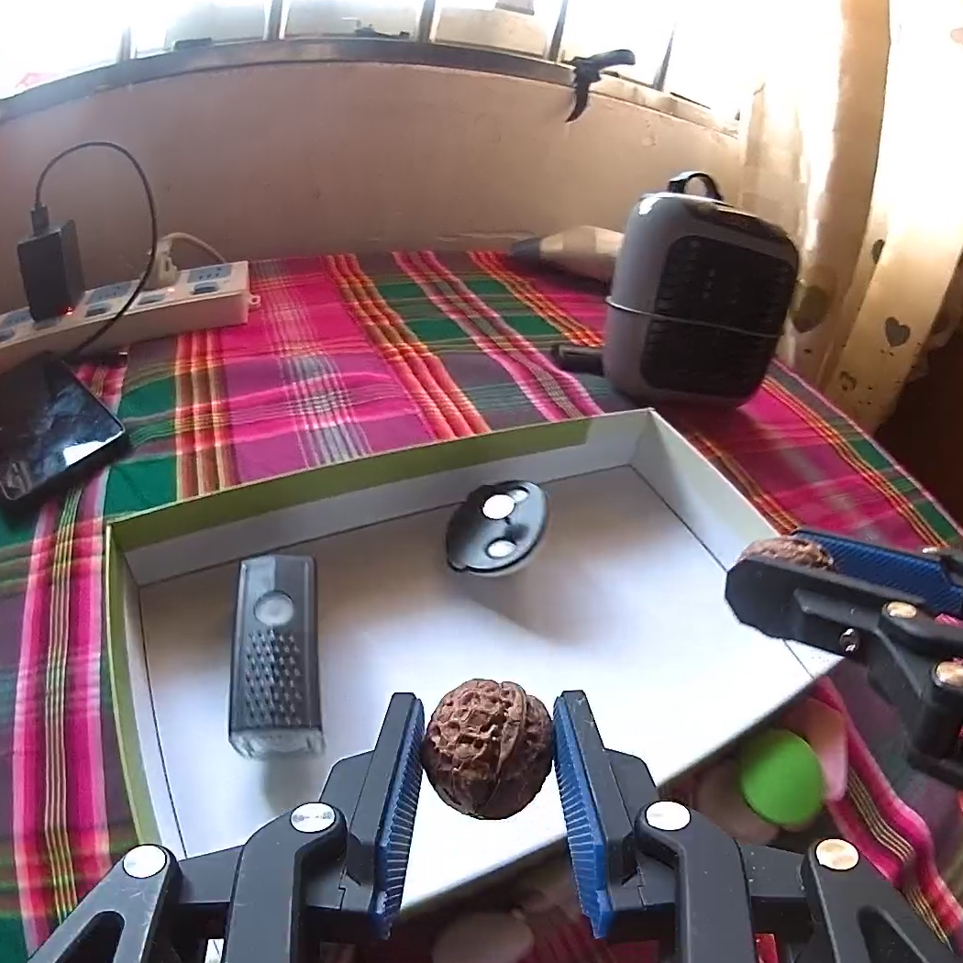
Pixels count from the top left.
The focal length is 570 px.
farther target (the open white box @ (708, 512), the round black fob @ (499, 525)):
the open white box
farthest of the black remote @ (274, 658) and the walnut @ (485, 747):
the black remote
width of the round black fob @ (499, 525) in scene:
3.8 cm
